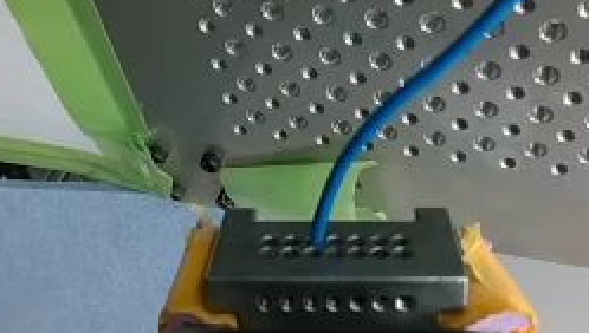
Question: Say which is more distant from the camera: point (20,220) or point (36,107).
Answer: Point (20,220) is more distant.

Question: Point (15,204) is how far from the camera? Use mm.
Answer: Around 432mm.

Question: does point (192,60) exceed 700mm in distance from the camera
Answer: no

